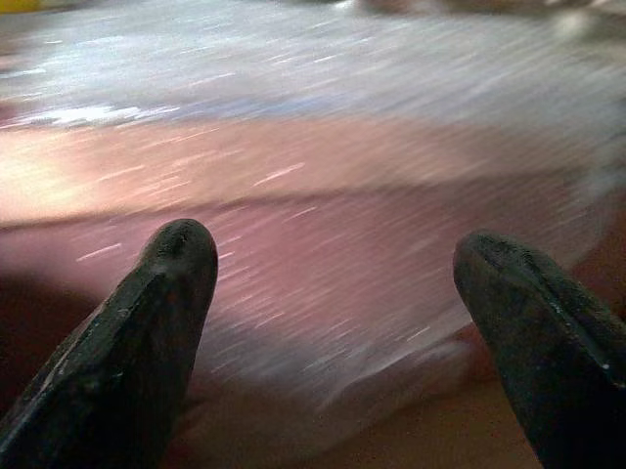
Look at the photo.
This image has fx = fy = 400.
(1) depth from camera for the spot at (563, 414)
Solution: 6.6 centimetres
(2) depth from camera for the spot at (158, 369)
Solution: 6.8 centimetres
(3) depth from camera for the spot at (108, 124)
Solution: 22.2 centimetres
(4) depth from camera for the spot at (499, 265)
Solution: 8.4 centimetres
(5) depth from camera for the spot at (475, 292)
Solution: 9.3 centimetres
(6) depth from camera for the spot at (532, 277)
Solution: 7.6 centimetres
